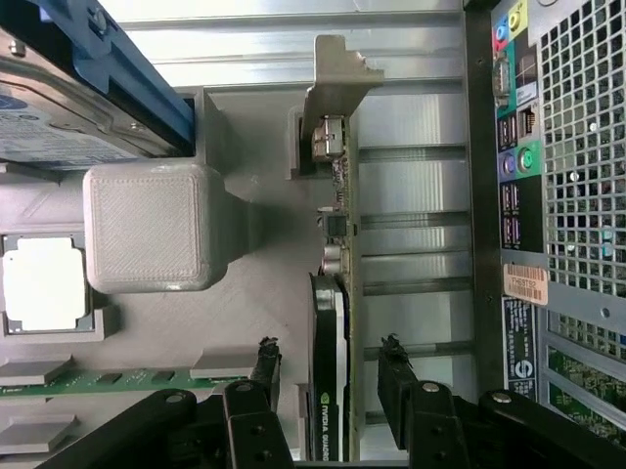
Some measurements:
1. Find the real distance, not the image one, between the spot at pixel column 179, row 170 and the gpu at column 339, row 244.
8 cm or so.
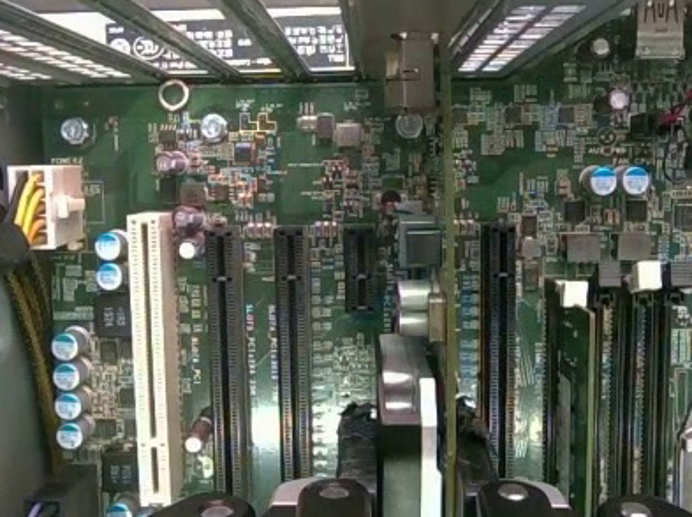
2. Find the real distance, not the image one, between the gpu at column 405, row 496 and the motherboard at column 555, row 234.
10 cm or so.
